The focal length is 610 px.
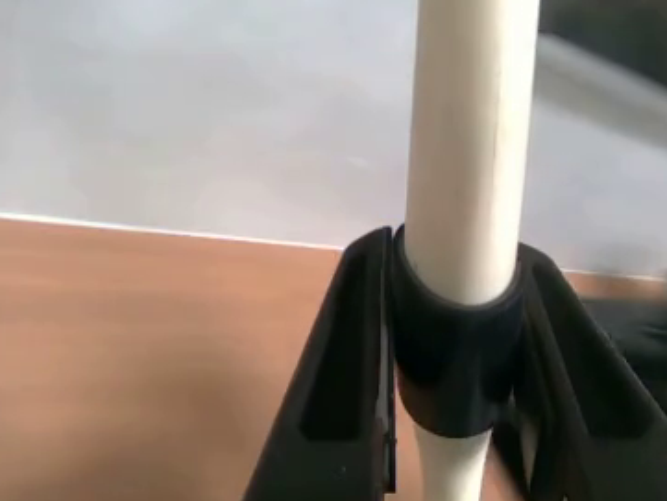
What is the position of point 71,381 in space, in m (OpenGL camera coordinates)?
(-0.221, -0.112, -0.534)

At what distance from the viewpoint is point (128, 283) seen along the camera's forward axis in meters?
0.639

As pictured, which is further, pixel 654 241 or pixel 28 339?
pixel 654 241

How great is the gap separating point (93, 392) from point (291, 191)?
1.078 ft

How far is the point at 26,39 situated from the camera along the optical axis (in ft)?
1.723

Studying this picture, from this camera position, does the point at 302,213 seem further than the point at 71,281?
Yes

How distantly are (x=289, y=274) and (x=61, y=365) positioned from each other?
292mm

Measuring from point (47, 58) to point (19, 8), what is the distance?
0.044 metres

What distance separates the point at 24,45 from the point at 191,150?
0.175 meters

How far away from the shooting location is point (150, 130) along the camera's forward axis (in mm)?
624

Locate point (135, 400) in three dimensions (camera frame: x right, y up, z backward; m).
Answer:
(-0.171, -0.132, -0.545)

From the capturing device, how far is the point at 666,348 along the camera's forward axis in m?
0.933

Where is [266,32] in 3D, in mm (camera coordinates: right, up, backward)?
(-59, 204, -590)

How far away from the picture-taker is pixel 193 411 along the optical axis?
560 mm

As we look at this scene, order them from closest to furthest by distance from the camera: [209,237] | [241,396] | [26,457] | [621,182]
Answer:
[26,457]
[241,396]
[209,237]
[621,182]

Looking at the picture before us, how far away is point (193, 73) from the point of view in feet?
1.951

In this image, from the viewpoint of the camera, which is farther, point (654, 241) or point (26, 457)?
point (654, 241)

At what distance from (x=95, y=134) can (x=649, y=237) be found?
0.965 meters

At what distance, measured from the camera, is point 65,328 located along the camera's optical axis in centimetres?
57.0

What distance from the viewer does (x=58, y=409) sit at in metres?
0.509

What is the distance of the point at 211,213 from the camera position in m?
0.729

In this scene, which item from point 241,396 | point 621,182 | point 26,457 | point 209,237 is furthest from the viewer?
point 621,182

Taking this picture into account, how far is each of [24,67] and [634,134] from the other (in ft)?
2.580
